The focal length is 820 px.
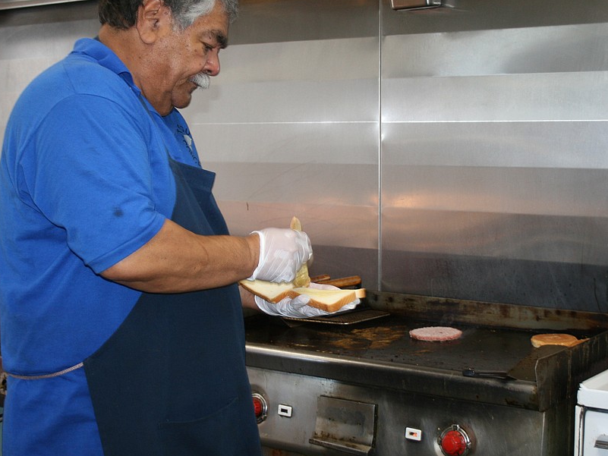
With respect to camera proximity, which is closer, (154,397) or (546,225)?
(154,397)

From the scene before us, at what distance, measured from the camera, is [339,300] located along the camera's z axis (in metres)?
2.00

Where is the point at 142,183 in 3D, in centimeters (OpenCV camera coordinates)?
(-26, -7, 134)

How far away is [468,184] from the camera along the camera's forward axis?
2.67 m

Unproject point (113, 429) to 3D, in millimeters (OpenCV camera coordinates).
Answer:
(-331, 351, 1441)

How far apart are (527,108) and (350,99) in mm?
647

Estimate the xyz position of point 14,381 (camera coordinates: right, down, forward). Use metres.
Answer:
(-0.53, 0.28, 1.52)

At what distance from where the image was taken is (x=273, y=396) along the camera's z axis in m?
2.18

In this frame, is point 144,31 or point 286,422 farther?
point 286,422

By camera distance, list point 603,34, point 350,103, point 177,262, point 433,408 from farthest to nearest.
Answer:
point 350,103, point 603,34, point 433,408, point 177,262

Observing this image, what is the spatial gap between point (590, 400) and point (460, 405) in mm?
293

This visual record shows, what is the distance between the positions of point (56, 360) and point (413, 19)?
1.78 metres

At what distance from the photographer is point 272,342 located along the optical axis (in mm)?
2303

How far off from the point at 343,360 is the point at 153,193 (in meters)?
0.79

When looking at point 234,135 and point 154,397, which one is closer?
point 154,397

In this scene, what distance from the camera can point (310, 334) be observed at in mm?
2416

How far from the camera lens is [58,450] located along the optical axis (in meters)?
1.44

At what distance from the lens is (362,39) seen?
9.34 feet

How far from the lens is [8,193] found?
1.42 metres

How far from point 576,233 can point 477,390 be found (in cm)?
87

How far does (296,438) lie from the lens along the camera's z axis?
2.14m

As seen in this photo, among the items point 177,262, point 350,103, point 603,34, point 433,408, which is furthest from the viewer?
point 350,103

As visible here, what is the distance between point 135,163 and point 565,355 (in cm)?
109
